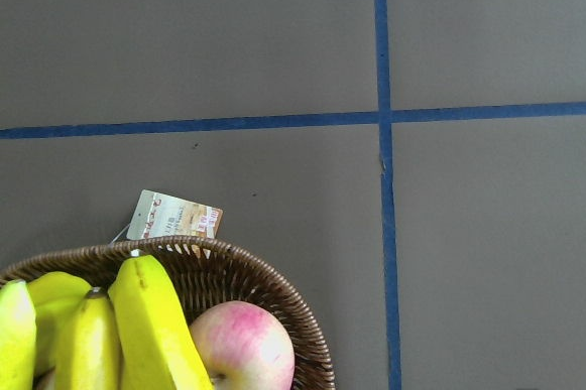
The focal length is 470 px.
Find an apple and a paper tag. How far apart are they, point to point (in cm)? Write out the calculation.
Apple: pixel (245, 349), depth ~ 30.2 cm
Paper tag: pixel (162, 214), depth ~ 38.3 cm
Gap in the image plane ~ 11.1 cm
Depth gap = 38.3 - 30.2 = 8.1 cm
Straight-line distance = sqrt(gap in the image plane**2 + depth gap**2) = sqrt(11.1**2 + 8.1**2) = 13.7 cm
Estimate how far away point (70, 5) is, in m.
0.407
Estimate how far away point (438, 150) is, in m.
0.372
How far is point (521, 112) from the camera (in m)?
0.367
